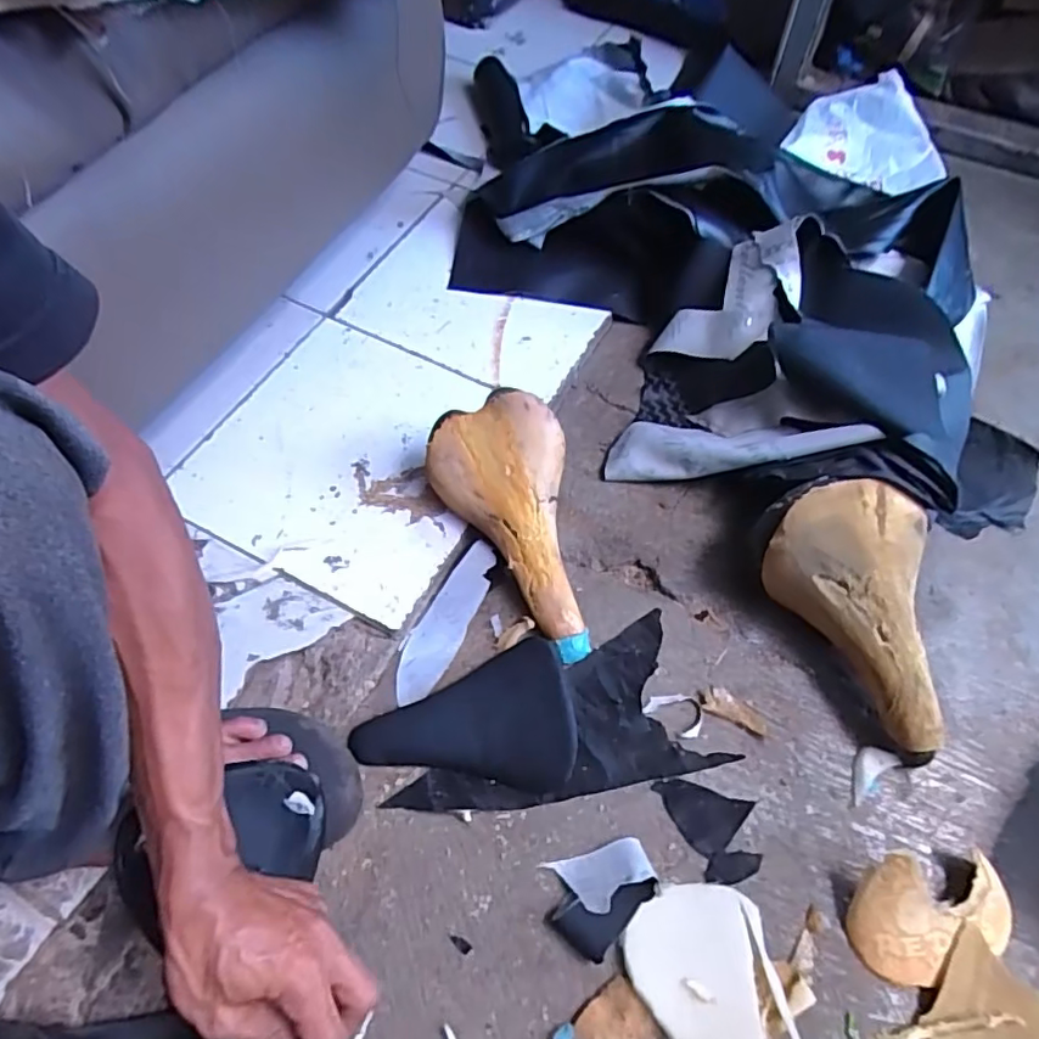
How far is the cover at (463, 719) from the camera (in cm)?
55.9
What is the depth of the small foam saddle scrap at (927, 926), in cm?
48.9
